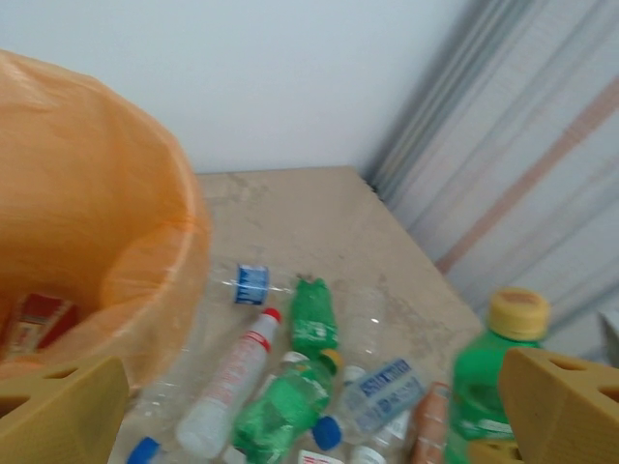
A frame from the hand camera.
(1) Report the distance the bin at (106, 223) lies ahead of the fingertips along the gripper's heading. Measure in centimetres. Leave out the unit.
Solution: 24.2
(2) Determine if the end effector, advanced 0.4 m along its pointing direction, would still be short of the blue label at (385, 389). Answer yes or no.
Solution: No.
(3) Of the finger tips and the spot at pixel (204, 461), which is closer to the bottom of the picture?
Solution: The spot at pixel (204, 461).
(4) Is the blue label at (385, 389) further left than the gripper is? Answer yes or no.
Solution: No.
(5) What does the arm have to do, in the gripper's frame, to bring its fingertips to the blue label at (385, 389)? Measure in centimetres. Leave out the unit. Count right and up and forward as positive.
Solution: 9.0, -28.8, 24.3
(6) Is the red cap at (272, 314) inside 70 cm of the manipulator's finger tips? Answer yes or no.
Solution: Yes.
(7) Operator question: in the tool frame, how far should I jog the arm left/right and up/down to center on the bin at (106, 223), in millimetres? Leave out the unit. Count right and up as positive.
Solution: -186, -75
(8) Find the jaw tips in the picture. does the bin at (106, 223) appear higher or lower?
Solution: Higher.
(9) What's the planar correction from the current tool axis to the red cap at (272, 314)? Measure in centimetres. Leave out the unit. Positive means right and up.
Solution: -5.0, -26.8
